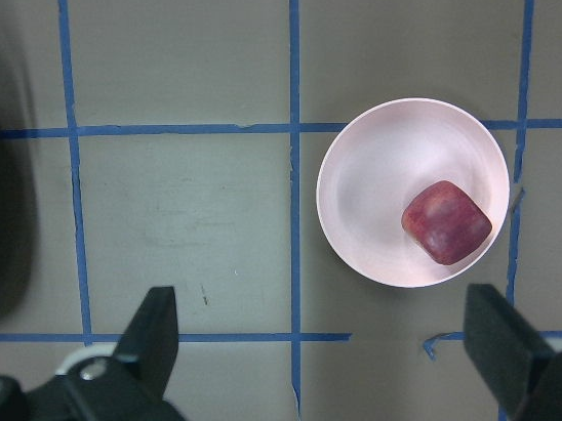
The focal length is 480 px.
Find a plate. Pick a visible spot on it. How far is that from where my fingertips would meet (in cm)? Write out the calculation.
Where the fingertips would meet: at (319, 297), depth ≈ 15.9 cm
Plate: at (368, 184), depth ≈ 51.4 cm
Ahead = object depth − fingertip depth = 51.4 − 15.9 = 35.5 cm
Right of the fingertips ≈ 7.8 cm
Down from the fingertips ≈ -3.5 cm
Distance = √(ahead² + right² + down²) = √(35.5² + 7.8² + (-3.5)²) = 36.5 cm
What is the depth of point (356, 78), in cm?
50.3
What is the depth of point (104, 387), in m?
0.092
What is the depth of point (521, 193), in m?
0.516
